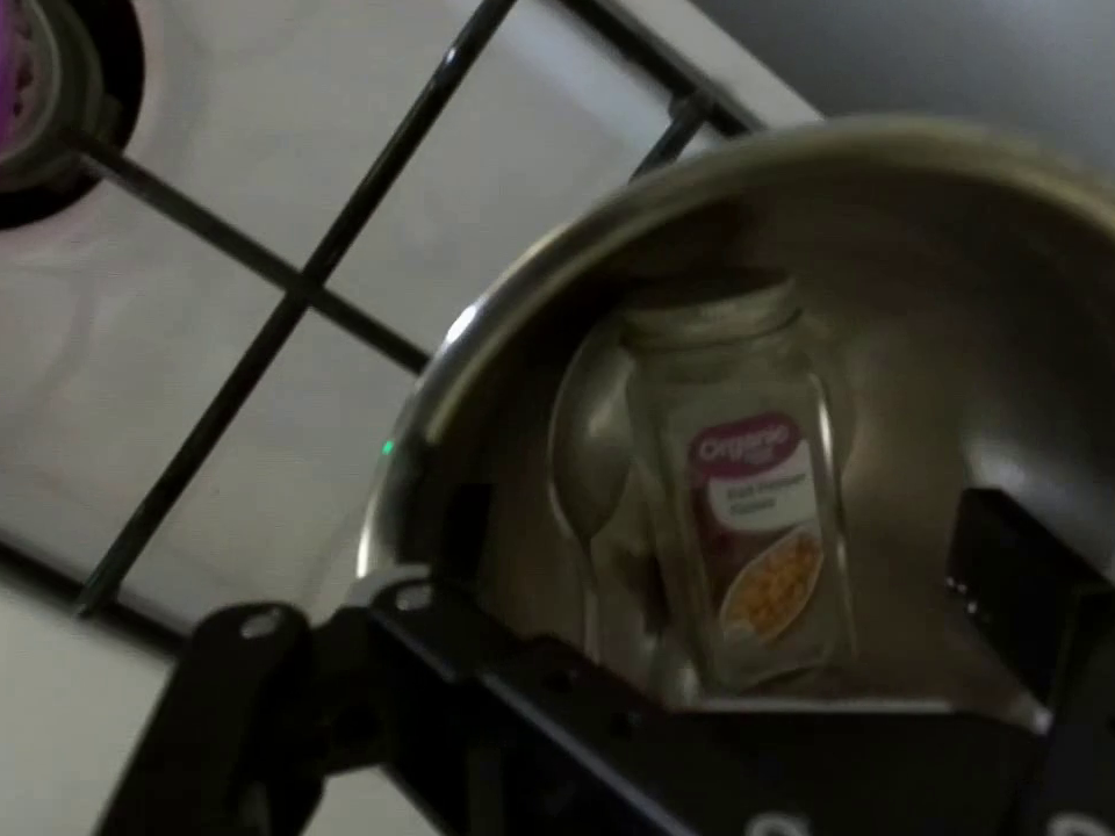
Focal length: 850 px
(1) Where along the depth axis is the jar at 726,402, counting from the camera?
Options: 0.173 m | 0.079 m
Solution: 0.173 m
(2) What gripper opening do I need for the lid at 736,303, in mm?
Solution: 13 mm.
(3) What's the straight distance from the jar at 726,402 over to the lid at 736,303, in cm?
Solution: 2.1 cm.
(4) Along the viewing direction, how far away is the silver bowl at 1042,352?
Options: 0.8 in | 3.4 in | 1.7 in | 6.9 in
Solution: 6.9 in
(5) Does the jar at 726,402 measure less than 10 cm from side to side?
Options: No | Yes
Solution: Yes
